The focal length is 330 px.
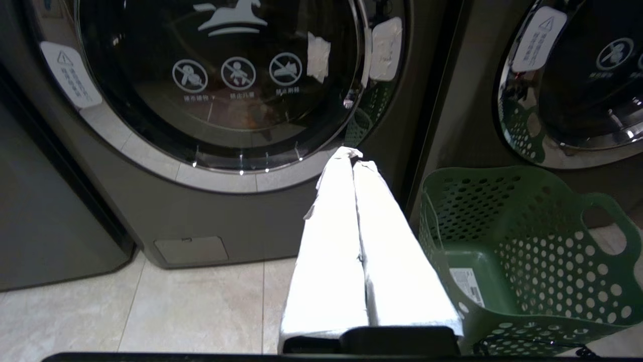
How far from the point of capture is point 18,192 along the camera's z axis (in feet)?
1.99

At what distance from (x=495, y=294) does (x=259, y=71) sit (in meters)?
0.75

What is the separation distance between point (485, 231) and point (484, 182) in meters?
0.19

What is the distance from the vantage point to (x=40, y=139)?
55.4 cm

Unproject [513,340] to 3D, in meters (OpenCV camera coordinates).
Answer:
(0.342, 0.271, 0.568)

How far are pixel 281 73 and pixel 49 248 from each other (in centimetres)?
67.0

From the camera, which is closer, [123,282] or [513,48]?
[513,48]

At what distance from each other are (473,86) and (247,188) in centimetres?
46.2

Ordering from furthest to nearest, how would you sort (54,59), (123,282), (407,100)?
(123,282)
(407,100)
(54,59)

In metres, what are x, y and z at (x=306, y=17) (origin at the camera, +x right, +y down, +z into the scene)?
(-0.017, -0.240, 0.467)

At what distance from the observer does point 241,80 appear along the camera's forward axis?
1.721 ft

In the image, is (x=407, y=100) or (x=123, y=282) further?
(x=123, y=282)

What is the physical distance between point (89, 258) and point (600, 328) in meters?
1.03

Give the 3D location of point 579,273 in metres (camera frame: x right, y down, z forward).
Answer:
(0.497, 0.166, 0.615)

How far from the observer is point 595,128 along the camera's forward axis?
644 millimetres

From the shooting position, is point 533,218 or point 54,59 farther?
point 533,218

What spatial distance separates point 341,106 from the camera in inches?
23.15

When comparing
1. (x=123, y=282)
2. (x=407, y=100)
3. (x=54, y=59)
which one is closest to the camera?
(x=54, y=59)

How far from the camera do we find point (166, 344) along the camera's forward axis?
2.403 feet

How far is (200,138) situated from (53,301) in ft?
1.99

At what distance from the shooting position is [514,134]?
63.0 cm

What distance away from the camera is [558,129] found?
25.02 inches

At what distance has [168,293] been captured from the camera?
814 mm
